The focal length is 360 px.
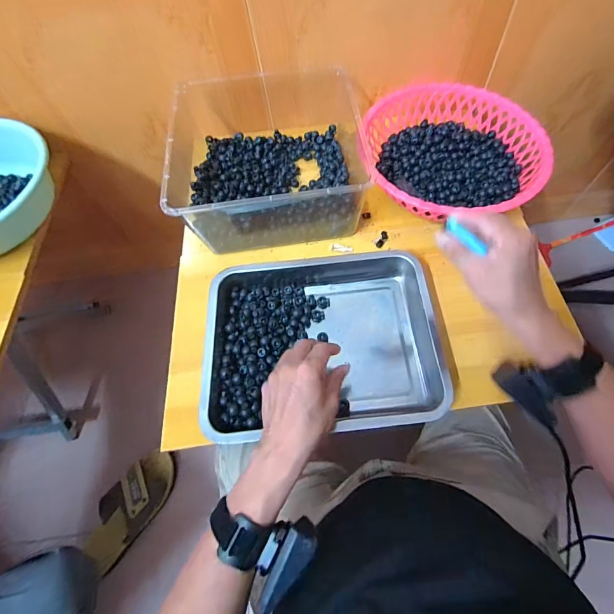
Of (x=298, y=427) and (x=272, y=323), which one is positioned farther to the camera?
(x=272, y=323)

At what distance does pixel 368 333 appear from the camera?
0.54m

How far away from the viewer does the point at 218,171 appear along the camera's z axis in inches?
24.54

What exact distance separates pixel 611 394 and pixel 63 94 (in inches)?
36.50

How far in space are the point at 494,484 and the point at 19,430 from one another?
105.6 cm

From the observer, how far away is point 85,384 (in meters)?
1.05

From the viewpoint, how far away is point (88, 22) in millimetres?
557

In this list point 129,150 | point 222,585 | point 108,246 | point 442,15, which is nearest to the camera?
point 222,585

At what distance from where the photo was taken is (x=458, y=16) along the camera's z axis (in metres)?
0.55

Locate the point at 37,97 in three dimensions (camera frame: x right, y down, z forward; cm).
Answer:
(-48.8, -38.6, 65.7)

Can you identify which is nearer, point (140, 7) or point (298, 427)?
point (298, 427)

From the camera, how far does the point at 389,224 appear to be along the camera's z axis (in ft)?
2.00

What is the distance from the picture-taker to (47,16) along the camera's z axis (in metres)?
0.55

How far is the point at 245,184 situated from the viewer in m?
0.63

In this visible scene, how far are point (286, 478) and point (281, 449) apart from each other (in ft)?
0.08

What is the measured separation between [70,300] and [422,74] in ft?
3.40

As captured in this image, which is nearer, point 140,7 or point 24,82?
point 140,7

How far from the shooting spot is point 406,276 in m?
0.55

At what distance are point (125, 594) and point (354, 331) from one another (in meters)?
0.78

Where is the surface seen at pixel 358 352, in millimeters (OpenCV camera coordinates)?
(78, 62, 532)

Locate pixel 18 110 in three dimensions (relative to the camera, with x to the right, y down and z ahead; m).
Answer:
(-0.535, -0.372, 0.680)

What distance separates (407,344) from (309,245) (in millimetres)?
229

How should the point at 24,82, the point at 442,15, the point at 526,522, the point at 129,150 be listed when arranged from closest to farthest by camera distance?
1. the point at 526,522
2. the point at 442,15
3. the point at 24,82
4. the point at 129,150
